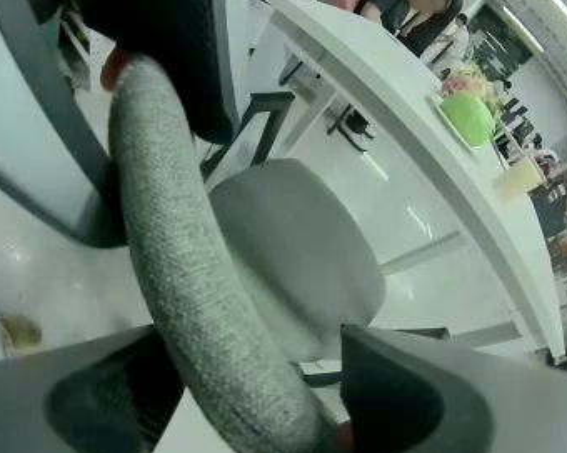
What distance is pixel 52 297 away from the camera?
1.849 feet

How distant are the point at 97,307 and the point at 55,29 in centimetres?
135.9

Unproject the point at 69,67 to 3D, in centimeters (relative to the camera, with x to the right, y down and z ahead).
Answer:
(-104.7, -77.2, 82.7)

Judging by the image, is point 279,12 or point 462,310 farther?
point 462,310

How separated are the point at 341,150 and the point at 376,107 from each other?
1332 millimetres

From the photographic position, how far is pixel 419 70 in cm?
52.4

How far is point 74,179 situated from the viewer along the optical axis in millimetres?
61

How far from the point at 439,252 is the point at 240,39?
106.4 centimetres

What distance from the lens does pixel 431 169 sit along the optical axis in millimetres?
349

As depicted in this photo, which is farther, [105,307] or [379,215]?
[379,215]

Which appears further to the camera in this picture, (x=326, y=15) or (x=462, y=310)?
(x=462, y=310)

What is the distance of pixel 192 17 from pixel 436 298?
182.4cm

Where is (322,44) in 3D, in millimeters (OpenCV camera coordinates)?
(62, -263, 309)

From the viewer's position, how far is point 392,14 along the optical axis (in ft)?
3.498

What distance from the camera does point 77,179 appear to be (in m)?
0.062

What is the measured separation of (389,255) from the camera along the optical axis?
1.408 m

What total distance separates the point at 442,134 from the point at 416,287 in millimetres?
1334

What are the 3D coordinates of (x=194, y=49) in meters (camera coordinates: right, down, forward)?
(-0.038, -0.078, 0.090)

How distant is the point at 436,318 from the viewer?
1.409 metres

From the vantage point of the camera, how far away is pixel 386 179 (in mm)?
1756

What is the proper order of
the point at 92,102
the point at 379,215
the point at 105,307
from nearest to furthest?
the point at 105,307 → the point at 92,102 → the point at 379,215

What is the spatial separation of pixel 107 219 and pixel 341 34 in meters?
0.408

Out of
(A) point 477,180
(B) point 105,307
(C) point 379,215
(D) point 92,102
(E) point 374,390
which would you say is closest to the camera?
(E) point 374,390
